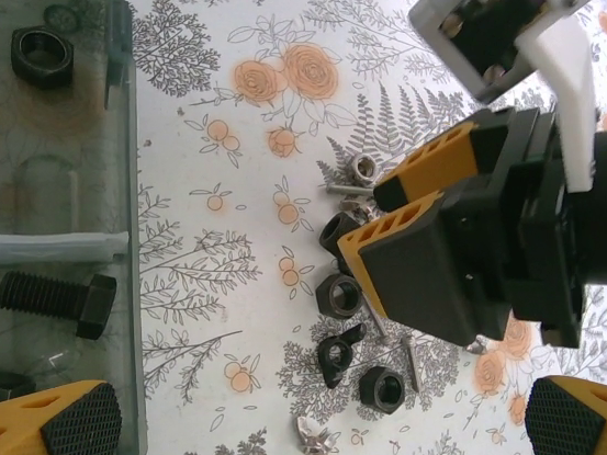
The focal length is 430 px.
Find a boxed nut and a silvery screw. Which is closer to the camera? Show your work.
Boxed nut: pixel (42, 56), depth ≈ 19.7 cm
Silvery screw: pixel (408, 362), depth ≈ 27.2 cm
Depths: 19.7 < 27.2
Closer to the camera: boxed nut
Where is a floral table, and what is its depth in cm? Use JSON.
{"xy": [220, 107], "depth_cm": 24.5}
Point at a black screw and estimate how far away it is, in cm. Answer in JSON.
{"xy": [57, 300], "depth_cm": 17.2}
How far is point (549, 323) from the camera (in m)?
0.143
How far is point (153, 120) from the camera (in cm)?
22.5
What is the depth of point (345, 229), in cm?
24.1
